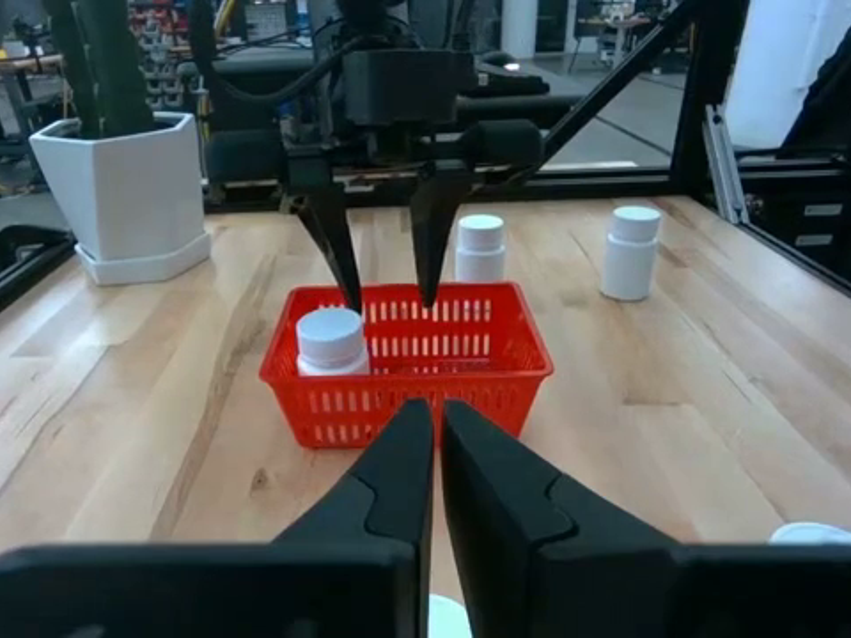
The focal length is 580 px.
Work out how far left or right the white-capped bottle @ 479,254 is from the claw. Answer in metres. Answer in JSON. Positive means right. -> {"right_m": 0.063}
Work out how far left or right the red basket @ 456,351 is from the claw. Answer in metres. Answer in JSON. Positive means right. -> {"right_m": 0.040}
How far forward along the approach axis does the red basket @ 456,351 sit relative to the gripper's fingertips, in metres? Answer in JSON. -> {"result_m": 0.281}
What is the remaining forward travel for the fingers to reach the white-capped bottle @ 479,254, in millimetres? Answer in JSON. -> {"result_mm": 350}
